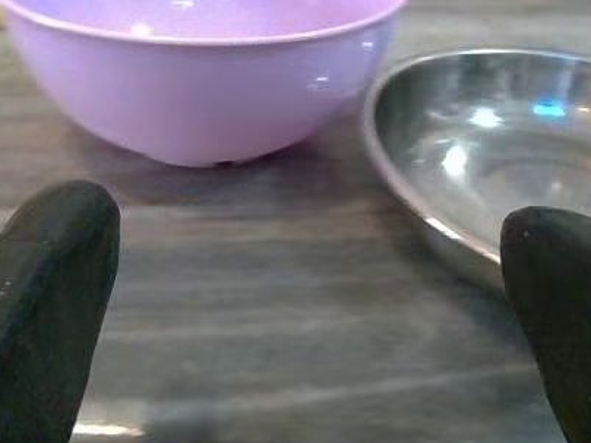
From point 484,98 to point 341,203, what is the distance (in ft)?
0.275

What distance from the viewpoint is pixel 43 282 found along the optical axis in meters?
0.069

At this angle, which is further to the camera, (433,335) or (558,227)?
(433,335)

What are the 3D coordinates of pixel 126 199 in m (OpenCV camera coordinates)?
(-0.059, -0.008, 0.206)

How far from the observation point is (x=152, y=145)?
197mm

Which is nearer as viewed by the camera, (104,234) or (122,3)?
(104,234)

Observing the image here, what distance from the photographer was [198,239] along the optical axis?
0.635ft

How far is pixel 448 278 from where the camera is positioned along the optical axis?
184 millimetres

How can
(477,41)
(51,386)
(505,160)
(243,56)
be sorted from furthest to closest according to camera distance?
(477,41) > (505,160) > (243,56) > (51,386)

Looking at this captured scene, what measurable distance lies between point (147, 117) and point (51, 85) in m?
0.035

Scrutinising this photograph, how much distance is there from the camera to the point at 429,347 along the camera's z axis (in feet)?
0.548

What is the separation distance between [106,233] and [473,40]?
321 mm

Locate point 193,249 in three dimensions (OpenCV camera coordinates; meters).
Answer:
(-0.032, 0.009, 0.190)

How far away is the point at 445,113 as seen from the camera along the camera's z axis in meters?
0.237

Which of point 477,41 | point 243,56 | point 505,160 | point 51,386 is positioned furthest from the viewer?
point 477,41

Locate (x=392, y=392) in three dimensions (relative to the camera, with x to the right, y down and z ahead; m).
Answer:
(0.025, 0.043, 0.156)

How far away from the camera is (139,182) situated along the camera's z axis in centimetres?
21.4

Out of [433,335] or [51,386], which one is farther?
[433,335]

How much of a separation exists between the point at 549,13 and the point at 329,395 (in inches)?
14.19

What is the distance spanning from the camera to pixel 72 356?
78mm

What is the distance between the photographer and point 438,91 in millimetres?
236

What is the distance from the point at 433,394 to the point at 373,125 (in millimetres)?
91

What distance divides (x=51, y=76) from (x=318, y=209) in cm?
9.7
